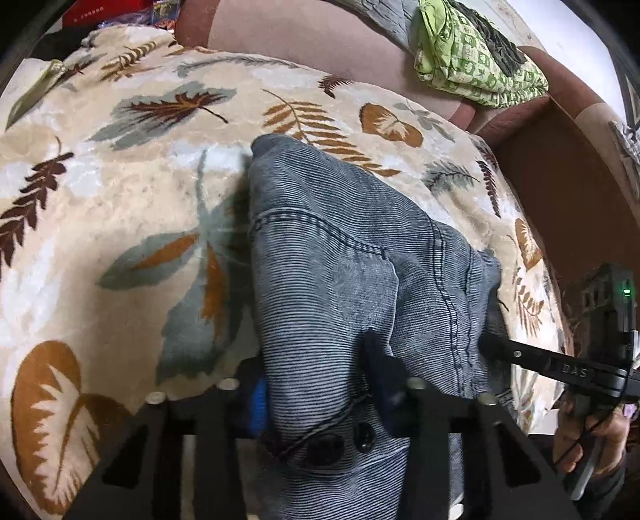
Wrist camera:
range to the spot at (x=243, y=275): 14.1 cm.
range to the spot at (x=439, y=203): 25.0 cm.
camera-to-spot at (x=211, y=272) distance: 13.4 cm.
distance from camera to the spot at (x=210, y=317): 12.4 cm.
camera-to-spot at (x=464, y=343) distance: 13.9 cm.
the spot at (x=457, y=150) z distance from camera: 39.8 cm.
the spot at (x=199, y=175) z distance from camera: 14.9 cm.
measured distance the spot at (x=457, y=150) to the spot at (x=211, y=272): 50.4 cm.
